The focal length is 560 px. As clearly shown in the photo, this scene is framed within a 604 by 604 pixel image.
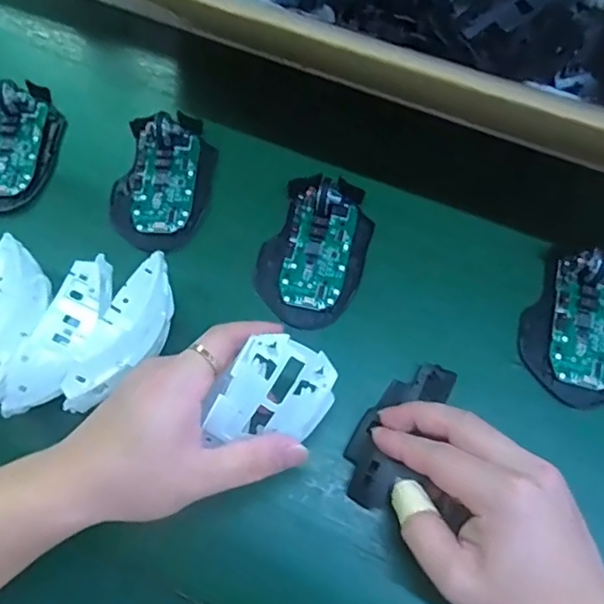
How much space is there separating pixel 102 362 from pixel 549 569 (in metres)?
0.265

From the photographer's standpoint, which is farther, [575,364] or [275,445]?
[575,364]

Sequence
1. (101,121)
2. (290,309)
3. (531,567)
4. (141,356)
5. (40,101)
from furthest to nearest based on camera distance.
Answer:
(101,121) > (40,101) > (290,309) > (141,356) > (531,567)

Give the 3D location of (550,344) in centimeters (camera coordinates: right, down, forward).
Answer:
(17.1, 2.9, 38.8)

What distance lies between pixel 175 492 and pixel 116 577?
0.097 meters

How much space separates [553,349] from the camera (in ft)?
1.267

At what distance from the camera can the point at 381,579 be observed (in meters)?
0.347

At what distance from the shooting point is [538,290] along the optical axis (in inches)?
16.04

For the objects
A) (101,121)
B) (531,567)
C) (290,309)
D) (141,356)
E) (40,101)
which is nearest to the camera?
(531,567)

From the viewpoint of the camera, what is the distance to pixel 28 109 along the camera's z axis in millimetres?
456

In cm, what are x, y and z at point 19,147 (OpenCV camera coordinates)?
(-22.7, -12.4, 44.7)

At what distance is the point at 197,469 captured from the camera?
0.961ft

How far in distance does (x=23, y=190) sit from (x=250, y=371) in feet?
0.870

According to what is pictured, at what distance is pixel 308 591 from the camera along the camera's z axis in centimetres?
35.2

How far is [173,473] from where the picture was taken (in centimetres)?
29.3

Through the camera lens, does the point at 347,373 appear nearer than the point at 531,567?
No

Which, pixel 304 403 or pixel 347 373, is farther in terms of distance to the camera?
pixel 347 373

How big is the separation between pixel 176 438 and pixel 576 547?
21.2cm

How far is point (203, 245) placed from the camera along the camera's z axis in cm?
42.8

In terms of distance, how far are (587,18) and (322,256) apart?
0.880ft

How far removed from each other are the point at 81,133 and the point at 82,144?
0.015 meters

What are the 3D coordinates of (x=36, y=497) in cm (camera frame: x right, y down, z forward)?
(-13.1, 9.7, 27.4)

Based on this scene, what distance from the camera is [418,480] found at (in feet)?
1.066
